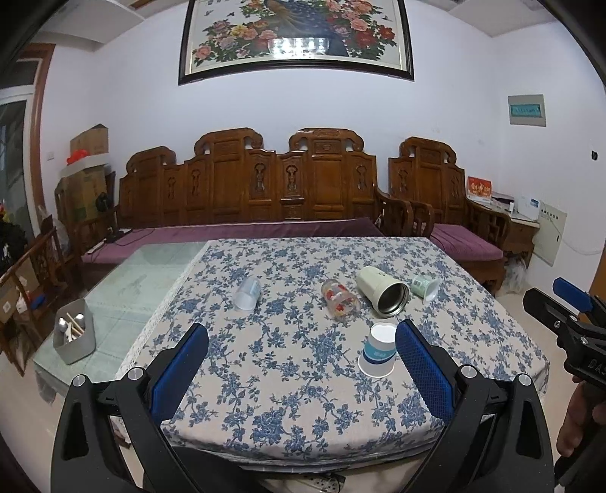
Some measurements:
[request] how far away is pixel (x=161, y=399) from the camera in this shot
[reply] 0.2 feet
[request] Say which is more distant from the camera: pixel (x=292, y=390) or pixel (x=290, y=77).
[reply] pixel (x=290, y=77)
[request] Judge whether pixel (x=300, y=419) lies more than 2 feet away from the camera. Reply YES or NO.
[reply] NO
